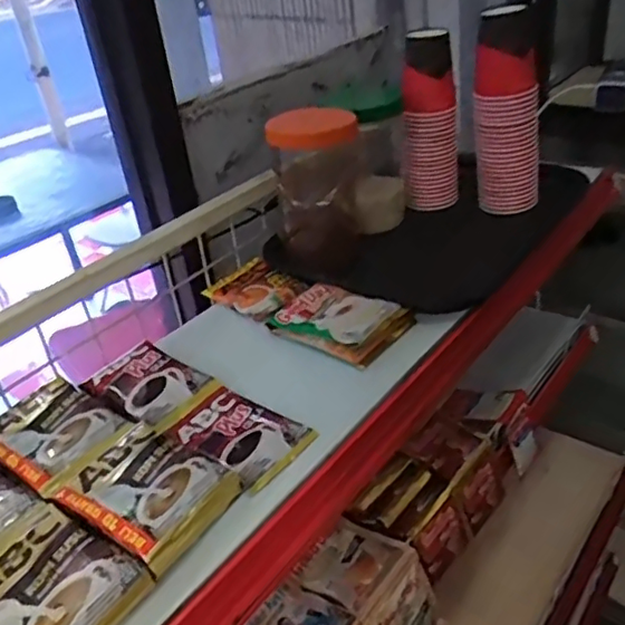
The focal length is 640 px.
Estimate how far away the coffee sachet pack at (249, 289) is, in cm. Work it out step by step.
Endpoints: (203, 293), (307, 287)
True size ≈ 11.3 cm
Apparent size = sqrt((307 - 203)^2 + (293 - 287)^2) = 104 px
Depth = focal length * true size / apparent size = 640 * 11.3 / 104 = 69.5 cm
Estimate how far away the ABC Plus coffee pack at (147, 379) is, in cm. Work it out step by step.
Endpoints: (80, 387), (214, 379)
True size ≈ 11.3 cm
Apparent size = sqrt((214 - 80)^2 + (387 - 379)^2) = 134 px
Depth = focal length * true size / apparent size = 640 * 11.3 / 134 = 54.0 cm
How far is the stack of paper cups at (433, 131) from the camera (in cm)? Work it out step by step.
Endpoints: (427, 28), (432, 211)
True size ≈ 21.7 cm
Apparent size = sqrt((432 - 427)^2 + (211 - 28)^2) = 183 px
Depth = focal length * true size / apparent size = 640 * 21.7 / 183 = 75.9 cm
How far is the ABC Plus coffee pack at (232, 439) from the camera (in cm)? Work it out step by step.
Endpoints: (166, 430), (317, 435)
True size ≈ 11.8 cm
Apparent size = sqrt((317 - 166)^2 + (435 - 430)^2) = 151 px
Depth = focal length * true size / apparent size = 640 * 11.8 / 151 = 50.0 cm
